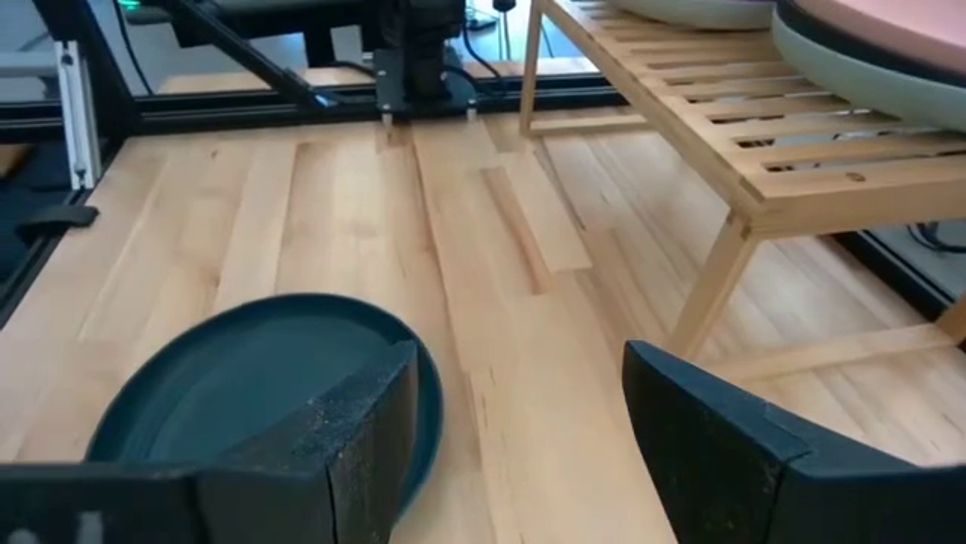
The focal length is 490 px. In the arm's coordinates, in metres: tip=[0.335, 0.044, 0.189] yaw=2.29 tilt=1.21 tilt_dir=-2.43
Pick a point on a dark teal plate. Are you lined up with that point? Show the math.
Dark teal plate: pixel (269, 354)
Going straight down, the gripper lands: below the picture
Offset right in the picture ≈ -0.154 m
Offset up in the picture ≈ 0.152 m
Picture right, in the arm's axes = (cos(yaw), sin(yaw)) = (cos(2.29), sin(2.29)) = (-0.659, 0.752)
Picture up, in the arm's axes = (-sin(yaw), cos(yaw)) = (-0.752, -0.659)
Move = offset right × picture right + offset up × picture up = -0.154 × (-0.659, 0.752) + 0.152 × (-0.752, -0.659) = (-0.013, -0.216) m
Target = tip + move = (0.335, 0.044) + (-0.013, -0.216) = (0.322, -0.172) m
Distance to move = √((-0.013)² + (-0.216)²) = 0.216 m
Lined up (within 0.02 m)? 0.216 ≥ 0.02, so no
